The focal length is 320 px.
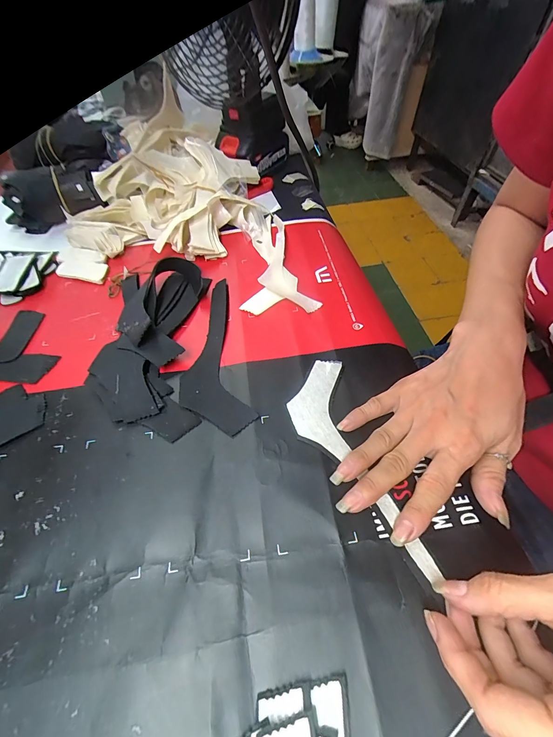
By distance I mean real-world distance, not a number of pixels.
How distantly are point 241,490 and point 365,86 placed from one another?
2.447 m

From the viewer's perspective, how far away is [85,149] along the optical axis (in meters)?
0.475

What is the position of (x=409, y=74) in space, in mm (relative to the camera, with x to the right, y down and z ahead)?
(682, -1511, 1643)

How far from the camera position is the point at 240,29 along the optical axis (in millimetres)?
327

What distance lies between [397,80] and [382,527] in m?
2.235

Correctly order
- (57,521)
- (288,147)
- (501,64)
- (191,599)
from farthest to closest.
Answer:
(501,64), (288,147), (57,521), (191,599)

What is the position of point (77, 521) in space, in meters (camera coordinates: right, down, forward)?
(-0.139, 0.107, 0.224)

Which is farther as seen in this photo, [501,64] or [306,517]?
[501,64]

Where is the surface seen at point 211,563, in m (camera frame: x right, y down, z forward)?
(-0.042, 0.126, 0.207)

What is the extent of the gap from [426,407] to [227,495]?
0.160 meters

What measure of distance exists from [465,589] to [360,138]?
282.9 centimetres

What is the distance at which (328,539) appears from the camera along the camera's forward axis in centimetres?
21.1

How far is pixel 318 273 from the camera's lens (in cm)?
36.6

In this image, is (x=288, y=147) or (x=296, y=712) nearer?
(x=296, y=712)

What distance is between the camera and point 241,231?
42.4cm

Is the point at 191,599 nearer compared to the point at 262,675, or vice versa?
the point at 262,675

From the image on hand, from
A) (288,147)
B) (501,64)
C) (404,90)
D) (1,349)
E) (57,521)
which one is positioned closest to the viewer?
(57,521)

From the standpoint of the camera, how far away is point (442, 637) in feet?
0.513

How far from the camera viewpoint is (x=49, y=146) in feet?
1.560

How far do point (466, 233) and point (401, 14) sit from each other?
99.5 cm

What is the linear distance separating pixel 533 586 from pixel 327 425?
0.145 m

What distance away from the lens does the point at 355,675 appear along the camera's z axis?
0.172 meters

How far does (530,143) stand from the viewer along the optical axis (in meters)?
0.262
